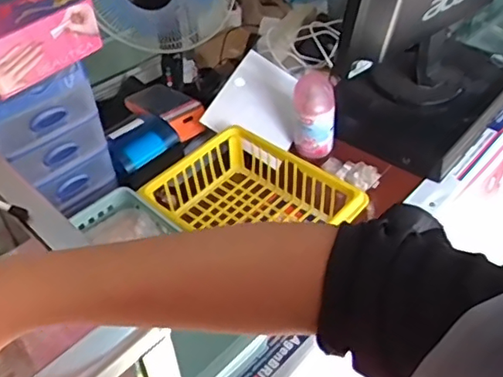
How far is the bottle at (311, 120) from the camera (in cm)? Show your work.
Edges: (313, 70), (313, 160)
Actual size ≈ 14.9 cm
Apparent size = 160 - 70 = 90 px
Focal length ≈ 560 px
Depth = focal length · actual size / apparent size = 560 · 14.9 / 90 = 92.7 cm
